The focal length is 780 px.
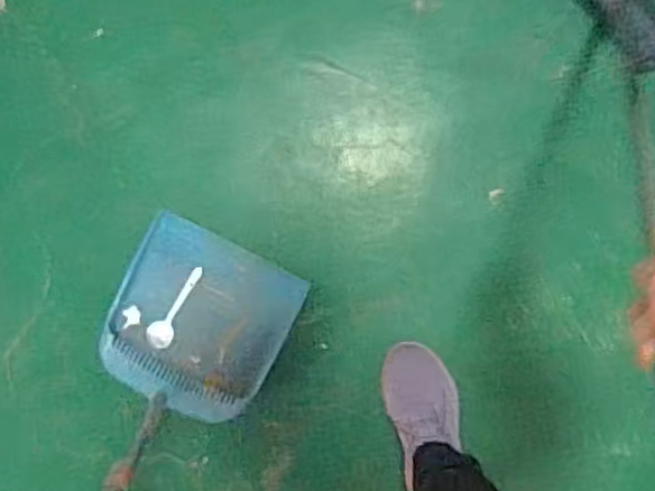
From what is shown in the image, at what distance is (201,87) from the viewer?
1082 mm

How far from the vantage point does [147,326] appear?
3.472 ft

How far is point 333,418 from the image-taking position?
1.107 m

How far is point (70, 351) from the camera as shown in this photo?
1094 mm

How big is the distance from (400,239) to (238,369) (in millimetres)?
289

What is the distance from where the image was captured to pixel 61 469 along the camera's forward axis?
43.37 inches

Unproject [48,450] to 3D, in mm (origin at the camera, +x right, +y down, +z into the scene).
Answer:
(-402, 295, 1102)

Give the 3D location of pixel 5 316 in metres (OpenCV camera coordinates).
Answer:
(-0.463, 0.102, 1.100)

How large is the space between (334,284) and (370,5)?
1.251 ft

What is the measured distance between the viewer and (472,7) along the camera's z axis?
1.066 metres

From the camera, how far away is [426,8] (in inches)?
41.67

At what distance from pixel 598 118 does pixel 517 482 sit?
508 mm

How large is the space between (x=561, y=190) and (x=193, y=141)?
20.05 inches

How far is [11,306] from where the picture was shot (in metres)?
1.099

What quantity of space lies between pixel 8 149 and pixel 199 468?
530 millimetres

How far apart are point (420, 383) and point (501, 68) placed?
0.434 meters

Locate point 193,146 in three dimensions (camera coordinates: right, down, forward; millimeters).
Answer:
(-187, -138, 1091)

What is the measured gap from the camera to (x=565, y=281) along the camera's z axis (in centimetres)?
109.6
